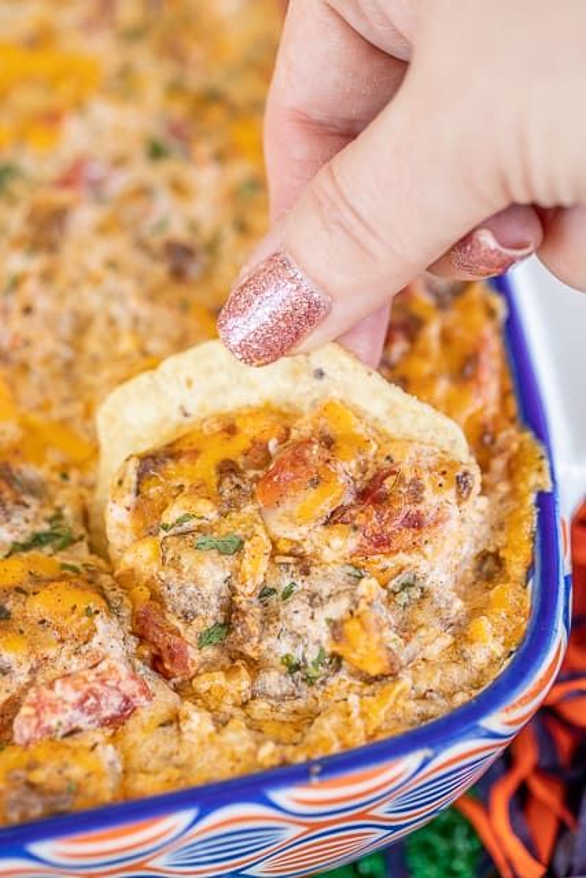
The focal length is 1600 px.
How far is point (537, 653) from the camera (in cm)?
21.7
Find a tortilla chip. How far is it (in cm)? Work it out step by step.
Location: (254, 387)
Opposite edges: (98, 412), (454, 423)
Apparent span = √((454 − 98)² + (423 − 412)²) = 356 px
Actual span ≈ 5.4 cm
Distance from the camera = focal length × actual span ÷ apparent span = 1600 × 5.4 ÷ 356 = 24.3 cm
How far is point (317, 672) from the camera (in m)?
0.216
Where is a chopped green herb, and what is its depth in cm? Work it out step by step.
Location: (47, 537)
Opposite edges: (6, 556), (70, 528)
Apparent span = √((70 − 6)² + (556 − 528)²) = 70 px
Actual span ≈ 1.0 cm
Distance from the camera = focal length × actual span ÷ apparent span = 1600 × 1.0 ÷ 70 = 22.9 cm
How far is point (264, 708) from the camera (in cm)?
21.6
